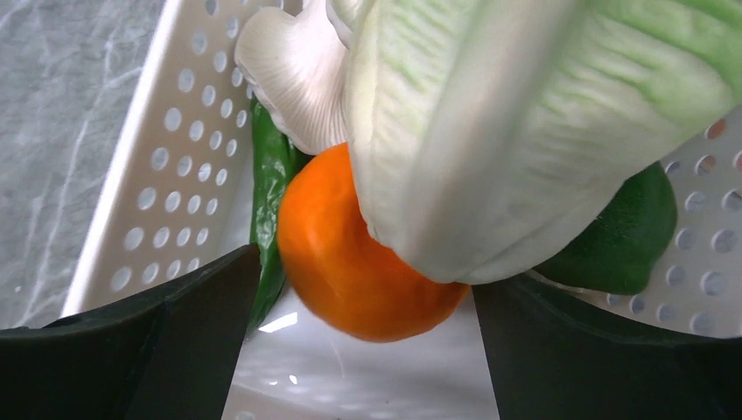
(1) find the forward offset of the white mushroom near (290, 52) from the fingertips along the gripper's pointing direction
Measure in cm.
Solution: 6.7 cm
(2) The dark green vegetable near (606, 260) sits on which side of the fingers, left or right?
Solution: right
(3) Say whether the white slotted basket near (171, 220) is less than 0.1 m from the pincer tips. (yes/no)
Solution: yes
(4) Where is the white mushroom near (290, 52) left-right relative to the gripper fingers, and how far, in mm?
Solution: left: 31 mm
